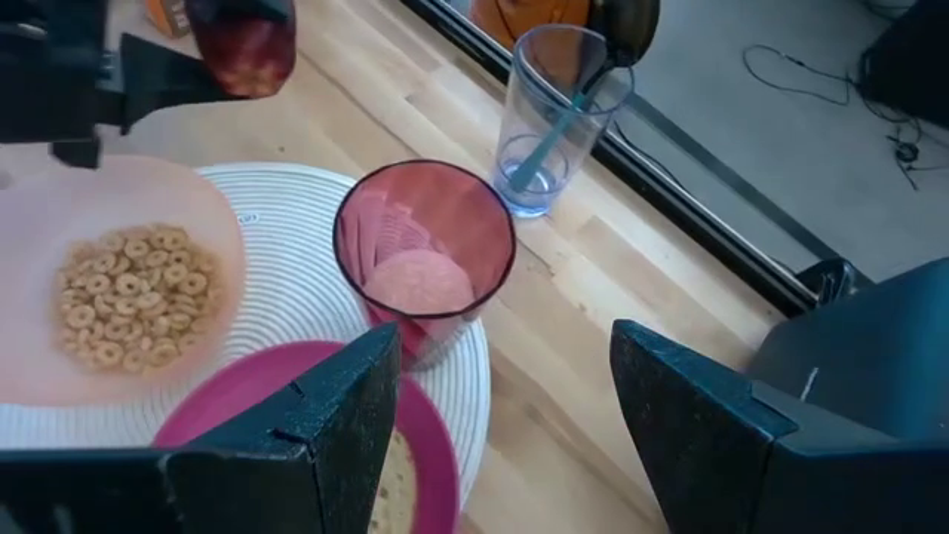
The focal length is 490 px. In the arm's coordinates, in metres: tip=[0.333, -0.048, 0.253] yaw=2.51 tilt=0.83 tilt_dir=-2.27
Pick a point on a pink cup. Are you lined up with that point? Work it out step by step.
Pink cup: at (426, 260)
Going straight down, the gripper lands at: (453, 460)
Offset right in the picture ≈ -0.023 m
Offset up in the picture ≈ 0.122 m
Picture right, in the arm's axes = (cos(yaw), sin(yaw)) = (cos(2.51), sin(2.51)) = (-0.807, 0.590)
Picture up, in the arm's axes = (-sin(yaw), cos(yaw)) = (-0.590, -0.807)
Move = offset right * picture right + offset up * picture up = -0.023 * (-0.807, 0.590) + 0.122 * (-0.590, -0.807) = (-0.053, -0.112) m
New position = tip + move = (0.333, -0.048) + (-0.053, -0.112) = (0.280, -0.160) m
Length of the move = sqrt((-0.053)^2 + (-0.112)^2) = 0.124 m
Lined up (within 0.02 m)? 0.124 >= 0.02, so no
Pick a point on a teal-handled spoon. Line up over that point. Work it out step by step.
Teal-handled spoon: at (549, 141)
Going straight down, the gripper lands at: (453, 460)
Offset right in the picture ≈ 0.062 m
Offset up in the picture ≈ 0.205 m
Picture right, in the arm's axes = (cos(yaw), sin(yaw)) = (cos(2.51), sin(2.51)) = (-0.807, 0.590)
Picture up, in the arm's axes = (-sin(yaw), cos(yaw)) = (-0.590, -0.807)
Move = offset right * picture right + offset up * picture up = 0.062 * (-0.807, 0.590) + 0.205 * (-0.590, -0.807) = (-0.171, -0.129) m
New position = tip + move = (0.333, -0.048) + (-0.171, -0.129) = (0.162, -0.177) m
Length of the move = sqrt((-0.171)^2 + (-0.129)^2) = 0.214 m
Already lined up (within 0.02 m)? 0.214 >= 0.02, so no
